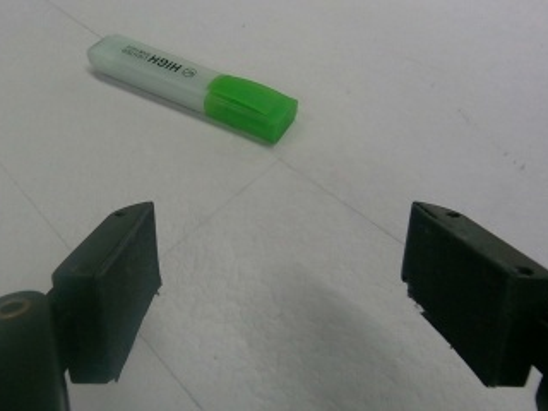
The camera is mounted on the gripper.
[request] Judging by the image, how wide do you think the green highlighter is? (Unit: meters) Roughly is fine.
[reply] 0.02
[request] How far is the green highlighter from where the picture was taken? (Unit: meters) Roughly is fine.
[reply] 0.18
